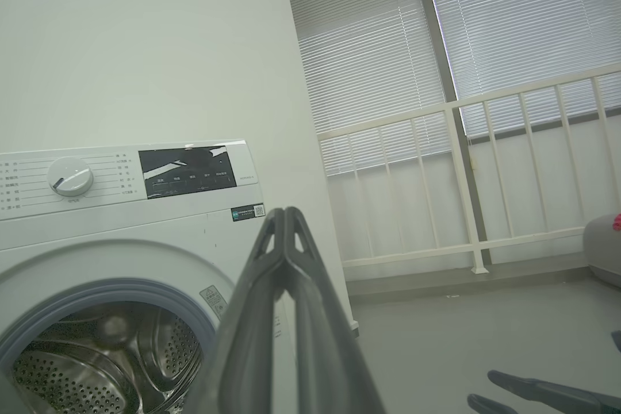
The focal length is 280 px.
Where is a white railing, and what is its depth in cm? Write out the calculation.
Location: (475, 246)
Opposite edges: (485, 93), (519, 243)
Size in the image = √((519 − 485)² + (243 − 93)²) = 154 px
Real size ≈ 83.0 cm
Distance from the camera = focal length × real size ÷ size in the image = 280 × 83.0 ÷ 154 = 150.9 cm
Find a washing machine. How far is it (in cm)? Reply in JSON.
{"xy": [87, 240], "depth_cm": 40.0}
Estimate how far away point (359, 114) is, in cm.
167.6
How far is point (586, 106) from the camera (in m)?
1.371
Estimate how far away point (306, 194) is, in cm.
129.6
